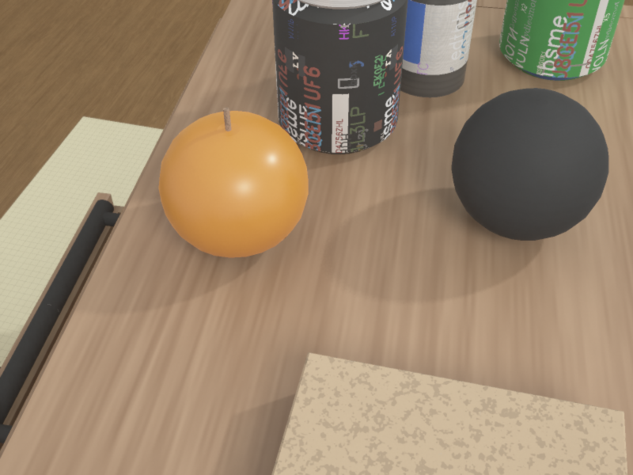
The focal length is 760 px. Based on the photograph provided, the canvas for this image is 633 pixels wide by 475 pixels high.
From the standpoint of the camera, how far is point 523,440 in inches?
9.90

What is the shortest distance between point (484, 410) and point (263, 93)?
9.53 inches

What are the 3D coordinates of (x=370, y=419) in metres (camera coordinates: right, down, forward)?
(0.018, 0.061, 0.258)

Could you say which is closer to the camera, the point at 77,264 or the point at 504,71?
the point at 77,264

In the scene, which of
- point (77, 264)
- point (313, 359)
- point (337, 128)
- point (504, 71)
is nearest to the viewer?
point (313, 359)

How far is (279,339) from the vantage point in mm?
312

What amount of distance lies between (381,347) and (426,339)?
1.9cm

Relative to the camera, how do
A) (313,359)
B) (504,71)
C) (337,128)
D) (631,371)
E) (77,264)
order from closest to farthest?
(313,359) → (631,371) → (337,128) → (77,264) → (504,71)

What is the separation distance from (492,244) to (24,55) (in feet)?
8.528

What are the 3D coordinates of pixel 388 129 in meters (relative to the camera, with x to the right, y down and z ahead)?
(0.037, -0.056, 0.393)

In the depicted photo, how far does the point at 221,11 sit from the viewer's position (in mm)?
2833

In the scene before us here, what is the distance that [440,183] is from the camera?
38.0cm

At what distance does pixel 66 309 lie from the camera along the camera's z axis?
598mm

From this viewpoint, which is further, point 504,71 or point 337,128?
point 504,71

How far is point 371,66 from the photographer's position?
0.356m

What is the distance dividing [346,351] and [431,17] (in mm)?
189

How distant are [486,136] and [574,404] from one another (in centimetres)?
11.4

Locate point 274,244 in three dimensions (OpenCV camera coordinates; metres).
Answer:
(-0.018, 0.003, 0.329)

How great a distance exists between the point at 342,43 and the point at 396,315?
12.4 cm

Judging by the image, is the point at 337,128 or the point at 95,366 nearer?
the point at 95,366

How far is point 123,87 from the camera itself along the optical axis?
2.487m

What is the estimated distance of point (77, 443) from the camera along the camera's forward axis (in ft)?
0.916

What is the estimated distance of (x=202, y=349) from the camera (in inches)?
12.15
